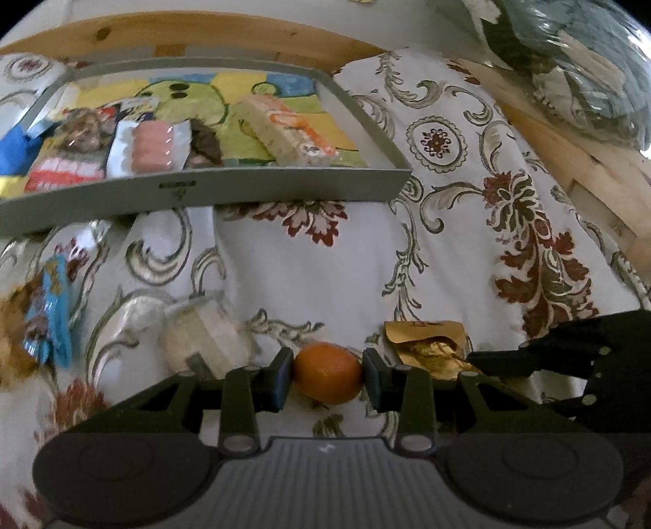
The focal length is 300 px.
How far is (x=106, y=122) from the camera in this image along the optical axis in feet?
0.629

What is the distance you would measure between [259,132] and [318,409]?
0.734ft

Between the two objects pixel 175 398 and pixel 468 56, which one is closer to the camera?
pixel 175 398

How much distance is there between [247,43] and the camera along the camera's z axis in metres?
0.325

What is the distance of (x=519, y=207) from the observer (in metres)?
0.234

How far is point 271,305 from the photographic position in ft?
0.648

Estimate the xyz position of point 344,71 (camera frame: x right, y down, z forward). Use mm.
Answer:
(24, -307, 360)

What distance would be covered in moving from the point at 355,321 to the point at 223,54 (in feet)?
1.354

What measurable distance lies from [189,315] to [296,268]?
83 millimetres

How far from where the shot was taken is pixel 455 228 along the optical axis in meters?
0.265

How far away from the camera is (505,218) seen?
0.807 ft

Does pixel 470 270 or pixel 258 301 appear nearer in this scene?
pixel 258 301

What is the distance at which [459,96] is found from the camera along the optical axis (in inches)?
11.49

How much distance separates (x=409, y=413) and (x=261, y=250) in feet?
0.524

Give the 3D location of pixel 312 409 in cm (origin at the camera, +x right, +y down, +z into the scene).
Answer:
(-0.8, 7.0, 15.6)

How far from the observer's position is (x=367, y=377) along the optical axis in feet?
0.437

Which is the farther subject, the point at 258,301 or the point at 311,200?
the point at 311,200

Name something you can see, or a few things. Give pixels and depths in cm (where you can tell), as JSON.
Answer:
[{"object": "grey tray", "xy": [203, 192], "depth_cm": 18.0}, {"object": "small orange", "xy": [327, 371], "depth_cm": 13.5}, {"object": "clear-wrapped pale cake", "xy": [203, 339]}, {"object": "blue wrapped snack", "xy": [48, 308]}]
